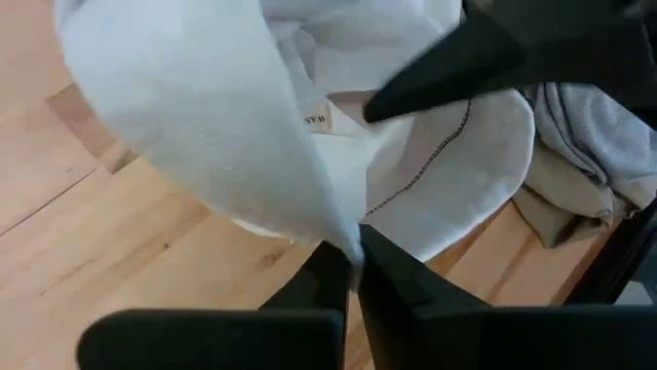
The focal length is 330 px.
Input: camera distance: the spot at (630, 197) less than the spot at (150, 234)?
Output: no
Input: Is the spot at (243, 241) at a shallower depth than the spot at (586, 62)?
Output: no
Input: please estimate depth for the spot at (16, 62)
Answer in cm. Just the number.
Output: 15.7
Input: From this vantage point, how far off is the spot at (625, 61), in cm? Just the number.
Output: 8.8
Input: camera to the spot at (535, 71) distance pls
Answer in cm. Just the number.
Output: 9.8
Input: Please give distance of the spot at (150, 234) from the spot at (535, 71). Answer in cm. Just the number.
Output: 18.4
